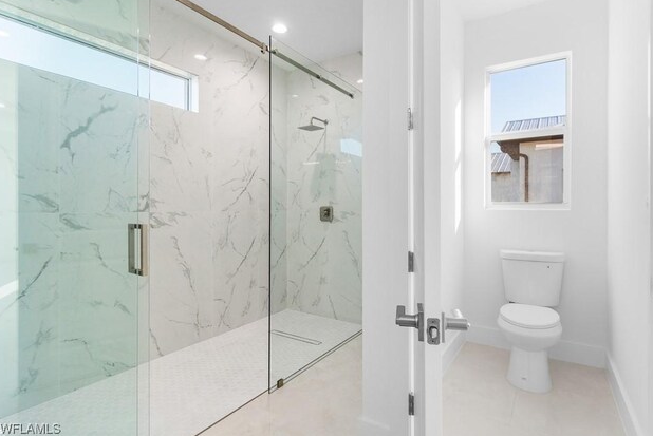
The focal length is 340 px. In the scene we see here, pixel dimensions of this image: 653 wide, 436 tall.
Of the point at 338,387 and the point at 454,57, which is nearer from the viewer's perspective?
the point at 338,387

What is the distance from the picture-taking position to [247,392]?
80.4 inches

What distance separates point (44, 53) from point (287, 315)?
193 centimetres

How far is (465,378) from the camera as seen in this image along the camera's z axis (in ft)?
7.40

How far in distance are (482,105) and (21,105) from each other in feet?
9.39

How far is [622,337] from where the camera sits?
1910mm

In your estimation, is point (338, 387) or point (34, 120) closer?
point (34, 120)

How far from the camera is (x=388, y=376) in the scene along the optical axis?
1.53 metres

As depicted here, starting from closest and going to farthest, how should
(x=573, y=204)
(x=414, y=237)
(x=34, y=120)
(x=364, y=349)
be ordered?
1. (x=414, y=237)
2. (x=34, y=120)
3. (x=364, y=349)
4. (x=573, y=204)

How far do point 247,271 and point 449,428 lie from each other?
205 cm

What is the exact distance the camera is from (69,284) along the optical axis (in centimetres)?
131

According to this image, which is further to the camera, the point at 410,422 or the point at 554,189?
the point at 554,189

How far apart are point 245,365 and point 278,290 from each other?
598mm

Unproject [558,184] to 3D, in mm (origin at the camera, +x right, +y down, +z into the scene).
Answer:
(1770, -258, 2570)

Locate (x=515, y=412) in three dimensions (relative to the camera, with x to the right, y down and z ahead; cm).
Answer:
(105, 108, 189)

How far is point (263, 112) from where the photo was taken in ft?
10.9

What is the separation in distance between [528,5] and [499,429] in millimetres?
2883

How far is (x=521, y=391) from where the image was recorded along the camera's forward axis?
210cm

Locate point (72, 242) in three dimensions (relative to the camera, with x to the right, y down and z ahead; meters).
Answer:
(-1.00, 0.10, 1.32)

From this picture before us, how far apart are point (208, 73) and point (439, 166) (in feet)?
8.43

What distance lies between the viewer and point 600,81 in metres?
2.36

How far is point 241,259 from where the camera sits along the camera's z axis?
311cm

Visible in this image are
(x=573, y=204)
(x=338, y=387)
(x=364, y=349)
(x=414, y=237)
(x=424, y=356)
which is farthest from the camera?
(x=573, y=204)
